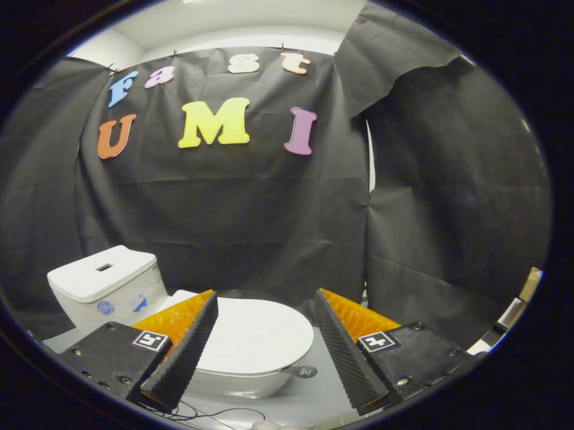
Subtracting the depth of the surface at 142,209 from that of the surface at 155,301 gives -479mm.
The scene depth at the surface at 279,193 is 1033mm.
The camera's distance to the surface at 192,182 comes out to 947mm.
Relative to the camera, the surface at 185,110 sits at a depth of 837mm.
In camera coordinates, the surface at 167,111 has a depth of 822mm.
